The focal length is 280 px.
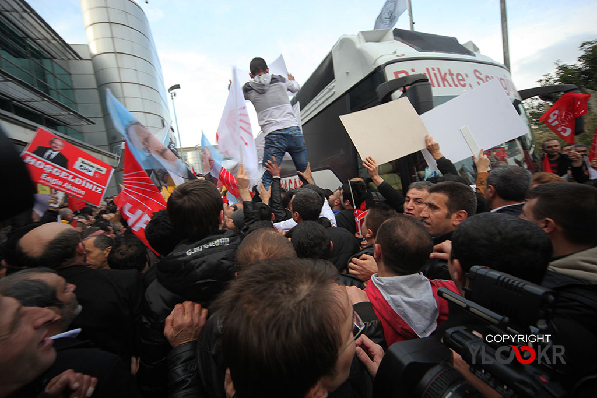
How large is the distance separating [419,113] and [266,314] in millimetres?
2885

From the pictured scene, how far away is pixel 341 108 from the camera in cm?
500

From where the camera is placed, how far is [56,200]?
175 inches

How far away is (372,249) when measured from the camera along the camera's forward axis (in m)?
2.18

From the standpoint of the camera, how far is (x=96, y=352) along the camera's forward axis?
1208mm

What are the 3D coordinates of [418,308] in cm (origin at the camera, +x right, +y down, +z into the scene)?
(60, 54, 140)

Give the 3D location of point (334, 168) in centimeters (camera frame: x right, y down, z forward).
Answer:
(70, -59, 550)

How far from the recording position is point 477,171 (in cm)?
309

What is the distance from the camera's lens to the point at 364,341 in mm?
1205

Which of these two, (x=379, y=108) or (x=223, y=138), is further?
(x=223, y=138)

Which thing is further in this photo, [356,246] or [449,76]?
[449,76]

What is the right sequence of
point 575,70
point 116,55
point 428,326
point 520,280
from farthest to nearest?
1. point 116,55
2. point 575,70
3. point 428,326
4. point 520,280

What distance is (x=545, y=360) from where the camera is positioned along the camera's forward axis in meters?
0.81

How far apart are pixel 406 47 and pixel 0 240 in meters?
6.25

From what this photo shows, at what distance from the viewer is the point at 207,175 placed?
4.58 m

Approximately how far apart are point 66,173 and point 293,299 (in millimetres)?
4856

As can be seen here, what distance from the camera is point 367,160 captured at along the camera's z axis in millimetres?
2715

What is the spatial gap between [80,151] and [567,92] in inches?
291

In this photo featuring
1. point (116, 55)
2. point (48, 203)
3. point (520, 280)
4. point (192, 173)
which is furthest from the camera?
point (116, 55)

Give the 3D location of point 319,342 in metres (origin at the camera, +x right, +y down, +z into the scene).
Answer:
(0.05, 0.36, 0.72)

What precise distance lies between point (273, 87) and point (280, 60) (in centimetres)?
96

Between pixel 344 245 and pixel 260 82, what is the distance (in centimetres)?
250

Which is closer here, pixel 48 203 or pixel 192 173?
pixel 192 173
